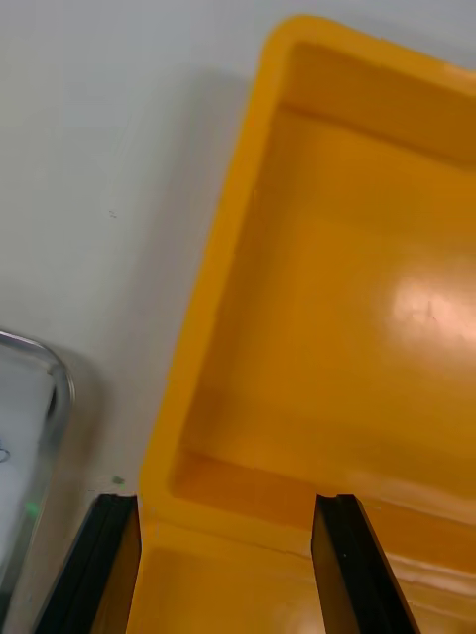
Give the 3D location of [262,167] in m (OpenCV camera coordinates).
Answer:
(0.024, -0.110, 0.288)

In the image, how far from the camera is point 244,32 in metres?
0.288

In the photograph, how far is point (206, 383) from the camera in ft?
0.942

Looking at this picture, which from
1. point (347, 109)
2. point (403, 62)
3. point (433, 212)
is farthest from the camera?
point (433, 212)

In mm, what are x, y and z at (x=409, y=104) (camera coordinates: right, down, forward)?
(118, -139, 254)

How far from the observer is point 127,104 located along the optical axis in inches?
11.16

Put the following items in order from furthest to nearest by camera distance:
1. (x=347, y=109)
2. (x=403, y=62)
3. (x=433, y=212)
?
1. (x=433, y=212)
2. (x=347, y=109)
3. (x=403, y=62)

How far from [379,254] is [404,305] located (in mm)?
44

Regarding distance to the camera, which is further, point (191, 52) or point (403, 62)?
point (191, 52)

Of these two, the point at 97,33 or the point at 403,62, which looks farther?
the point at 97,33

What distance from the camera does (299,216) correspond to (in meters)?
0.290

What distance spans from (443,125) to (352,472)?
0.842ft

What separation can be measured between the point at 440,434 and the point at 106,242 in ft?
0.955

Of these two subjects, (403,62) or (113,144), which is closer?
(403,62)

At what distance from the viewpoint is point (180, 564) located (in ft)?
0.946

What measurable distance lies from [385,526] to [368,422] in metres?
0.070

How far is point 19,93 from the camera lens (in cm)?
27.8

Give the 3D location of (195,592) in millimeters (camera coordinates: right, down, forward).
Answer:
(-25, 207, 289)

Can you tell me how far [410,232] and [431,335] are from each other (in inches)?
3.17

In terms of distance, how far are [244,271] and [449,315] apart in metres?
0.162

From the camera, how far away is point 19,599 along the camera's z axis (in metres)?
0.283

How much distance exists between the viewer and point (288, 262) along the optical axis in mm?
290

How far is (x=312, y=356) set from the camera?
292 millimetres
